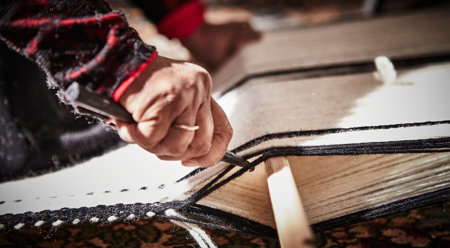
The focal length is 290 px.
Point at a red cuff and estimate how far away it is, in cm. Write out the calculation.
Location: (132, 77)
Opposite edges: (112, 99), (157, 51)
Apparent span = √((157 − 112)² + (99 − 51)²) = 66 px
Real span ≈ 7.2 cm
Depth = focal length × real span ÷ apparent span = 290 × 7.2 ÷ 66 = 31.6 cm
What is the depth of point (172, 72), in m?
0.332
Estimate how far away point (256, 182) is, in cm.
39.8
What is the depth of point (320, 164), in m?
0.416
